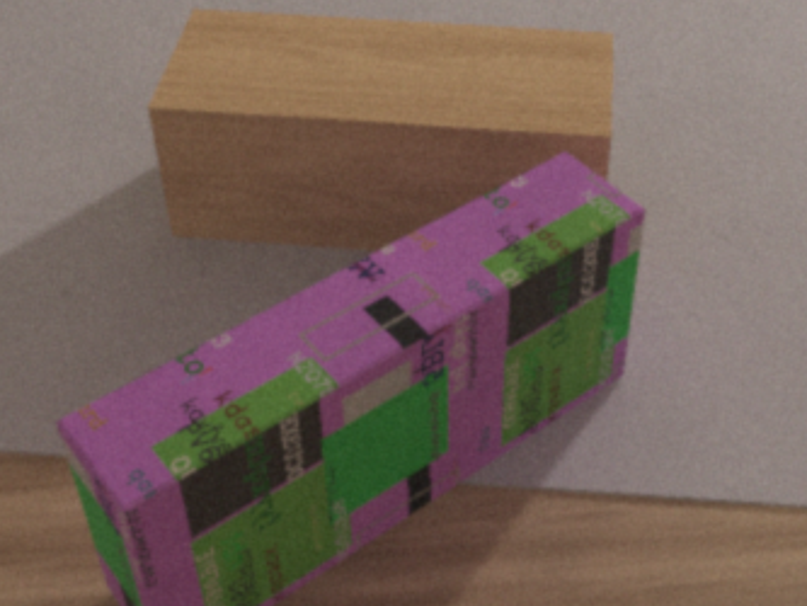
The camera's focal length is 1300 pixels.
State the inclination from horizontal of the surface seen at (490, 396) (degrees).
90
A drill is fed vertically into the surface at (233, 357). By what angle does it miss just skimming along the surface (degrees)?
90
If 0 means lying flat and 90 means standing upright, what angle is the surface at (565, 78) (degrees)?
0
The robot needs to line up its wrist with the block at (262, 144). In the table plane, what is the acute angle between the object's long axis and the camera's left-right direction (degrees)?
7
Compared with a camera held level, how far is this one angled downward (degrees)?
45
